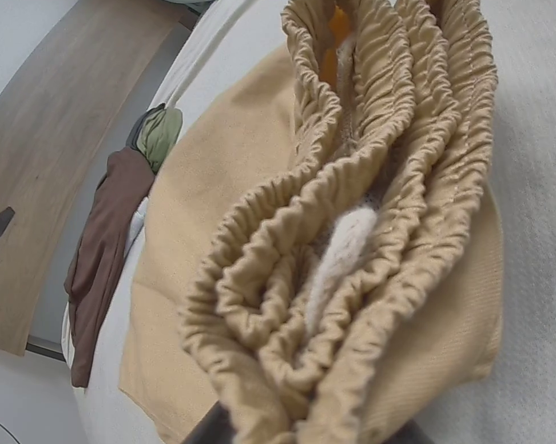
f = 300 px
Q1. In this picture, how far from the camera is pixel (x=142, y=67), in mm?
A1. 1006

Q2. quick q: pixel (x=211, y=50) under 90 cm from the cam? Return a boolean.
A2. true

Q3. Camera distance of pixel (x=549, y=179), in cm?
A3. 6.7

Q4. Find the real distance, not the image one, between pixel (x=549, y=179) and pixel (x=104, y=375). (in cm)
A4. 45.1

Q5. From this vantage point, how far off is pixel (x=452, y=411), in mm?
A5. 70

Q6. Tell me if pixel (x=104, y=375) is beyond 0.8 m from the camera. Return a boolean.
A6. false

